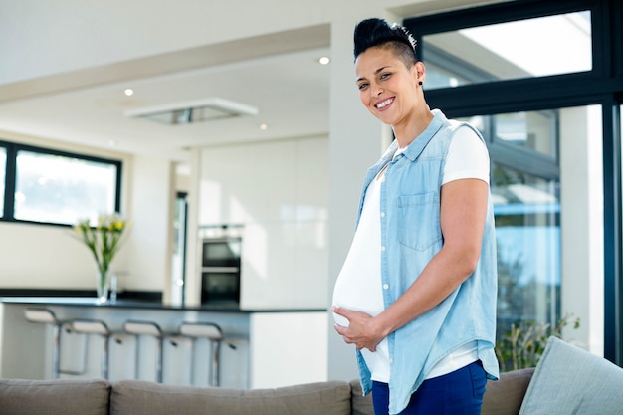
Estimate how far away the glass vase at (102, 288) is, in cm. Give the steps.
Endpoints: (99, 270), (98, 303)
Physical size ≈ 31.5 cm
Apparent size = √((99 − 98)² + (303 − 270)²) = 33 px
Focal length ≈ 760 px
Distance = focal length × physical size / apparent size = 760 × 31.5 / 33 = 725.5 cm
